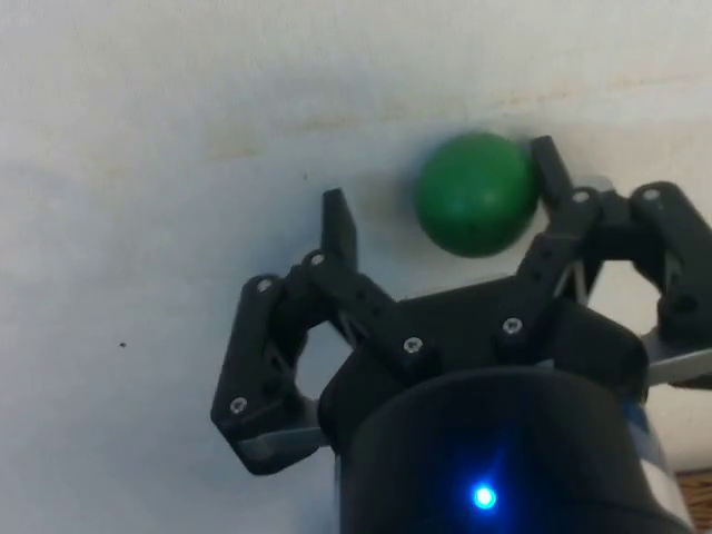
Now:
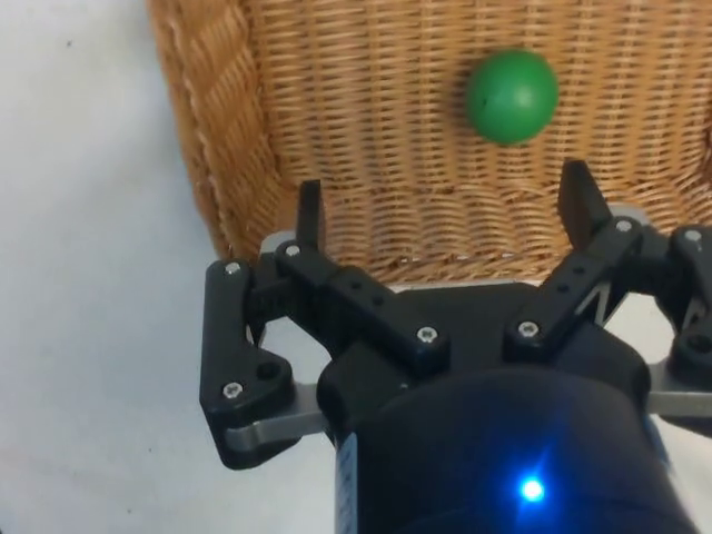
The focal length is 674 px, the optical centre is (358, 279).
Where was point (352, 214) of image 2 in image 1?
out of view
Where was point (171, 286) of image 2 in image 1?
out of view
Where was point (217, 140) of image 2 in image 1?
out of view
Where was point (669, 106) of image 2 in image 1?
out of view
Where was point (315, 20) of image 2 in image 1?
out of view
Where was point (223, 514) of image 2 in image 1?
out of view
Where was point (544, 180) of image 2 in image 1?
out of view
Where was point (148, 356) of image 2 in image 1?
out of view
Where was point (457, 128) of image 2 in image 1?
out of view
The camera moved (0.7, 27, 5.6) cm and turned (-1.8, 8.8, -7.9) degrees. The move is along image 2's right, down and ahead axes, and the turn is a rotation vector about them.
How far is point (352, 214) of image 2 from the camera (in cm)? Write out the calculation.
In image 1: out of view, so can't triangulate
Estimated depth ~ 38.5 cm
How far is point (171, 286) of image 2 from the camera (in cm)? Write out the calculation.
In image 1: out of view, so can't triangulate
Estimated depth ~ 44.2 cm
